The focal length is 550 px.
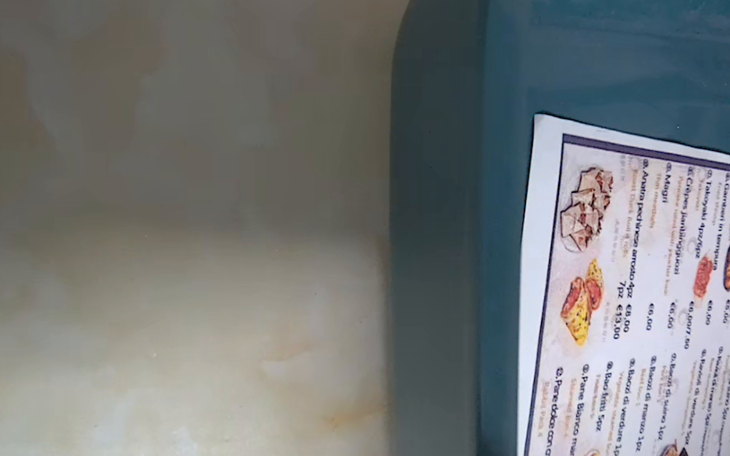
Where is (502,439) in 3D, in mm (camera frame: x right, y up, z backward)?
(22, -31, -82)

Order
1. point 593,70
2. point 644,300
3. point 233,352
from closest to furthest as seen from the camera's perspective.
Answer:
point 233,352, point 593,70, point 644,300

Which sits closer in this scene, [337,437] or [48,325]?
[48,325]

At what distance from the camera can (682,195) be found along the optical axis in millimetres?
183

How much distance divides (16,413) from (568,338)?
5.51 inches

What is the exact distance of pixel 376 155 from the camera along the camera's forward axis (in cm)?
14.4

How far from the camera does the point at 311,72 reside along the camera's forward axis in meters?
0.135

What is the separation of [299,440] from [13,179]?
0.081 metres

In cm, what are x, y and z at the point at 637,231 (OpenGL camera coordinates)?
(9.5, -0.1, -17.6)

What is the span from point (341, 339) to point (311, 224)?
30 mm

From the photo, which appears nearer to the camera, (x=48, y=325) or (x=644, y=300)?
(x=48, y=325)

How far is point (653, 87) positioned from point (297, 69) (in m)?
0.119

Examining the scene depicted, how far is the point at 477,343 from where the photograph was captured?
0.264 feet

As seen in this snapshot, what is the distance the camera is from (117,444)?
0.132 meters

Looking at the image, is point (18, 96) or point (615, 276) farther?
point (615, 276)

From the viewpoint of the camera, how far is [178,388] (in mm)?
134

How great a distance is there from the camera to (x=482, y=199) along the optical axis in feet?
0.259

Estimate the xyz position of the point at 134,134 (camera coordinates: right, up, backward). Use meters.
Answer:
(-0.044, 0.018, -0.124)

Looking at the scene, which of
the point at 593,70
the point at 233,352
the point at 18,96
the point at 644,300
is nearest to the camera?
the point at 18,96

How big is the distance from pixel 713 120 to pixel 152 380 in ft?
0.643

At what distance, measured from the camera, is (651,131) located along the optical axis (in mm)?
174

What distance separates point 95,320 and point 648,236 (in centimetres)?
16.2

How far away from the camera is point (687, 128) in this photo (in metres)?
0.181
